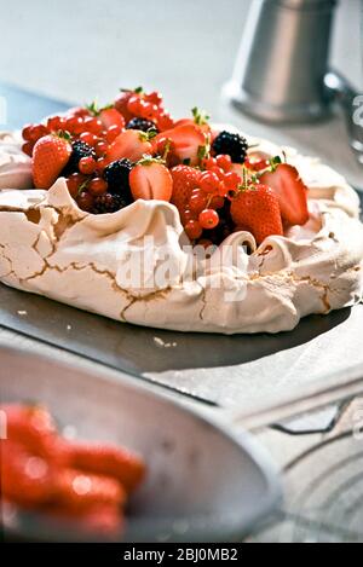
As the crow flies, the halved strawberry at (288, 192) to the blackberry at (109, 203) is 4.1 inches.
Lengthwise, the halved strawberry at (288, 192) comes in at around 1.4 inches.
The distance between the camera and the halved strawberry at (288, 192) comes out to 38.5 inches.
The estimated width of the whole strawberry at (258, 212) is 1.2 inches.
A straight line from the whole strawberry at (258, 212) to the redcurrant cluster at (209, 195) would be 1.1 inches long.
The range from the camera to the whole strawberry at (258, 212) is 37.4 inches.
